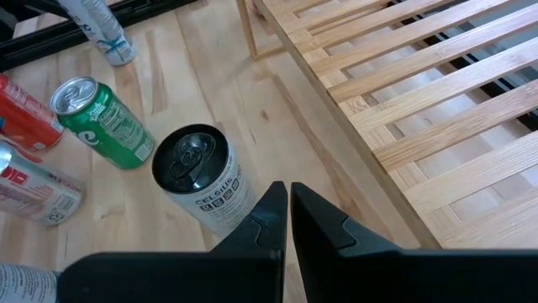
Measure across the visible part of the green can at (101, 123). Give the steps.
Actual size ≈ 6.2 cm
Edge pixels: (86, 143), (120, 101)
Size in pixels = √((120 − 86)² + (143 − 101)²) = 54 px
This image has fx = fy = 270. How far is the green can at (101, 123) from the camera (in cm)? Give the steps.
Distance from the camera = focal length × actual size / size in pixels = 270 × 6.2 / 54 = 31.0 cm
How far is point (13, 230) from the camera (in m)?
0.359
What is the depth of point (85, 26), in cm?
43.9
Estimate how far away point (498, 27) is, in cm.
18.7
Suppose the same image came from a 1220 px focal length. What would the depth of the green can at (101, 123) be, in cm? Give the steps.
Distance from the camera = focal length × actual size / size in pixels = 1220 × 6.2 / 54 = 140.1 cm
